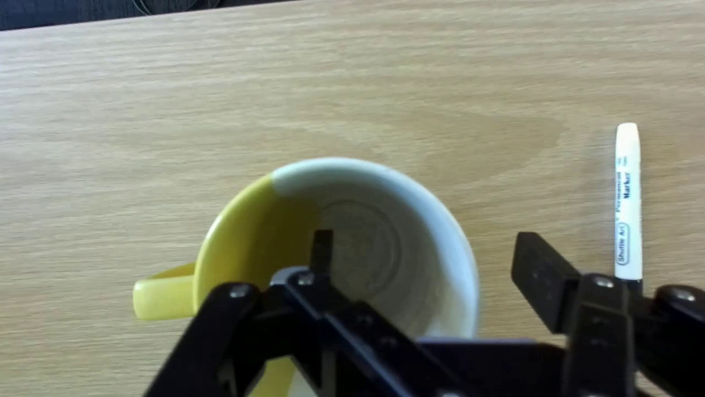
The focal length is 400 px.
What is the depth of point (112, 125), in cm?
24.6
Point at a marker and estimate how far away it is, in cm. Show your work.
Pixel: (628, 204)
Opposite edges: (628, 122), (628, 280)
Apparent size = 280 - 122 = 158 px
Physical size ≈ 8.7 cm
Distance = focal length × physical size / apparent size = 400 × 8.7 / 158 = 22.0 cm
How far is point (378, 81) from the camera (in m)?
0.23
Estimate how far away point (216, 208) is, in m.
0.25
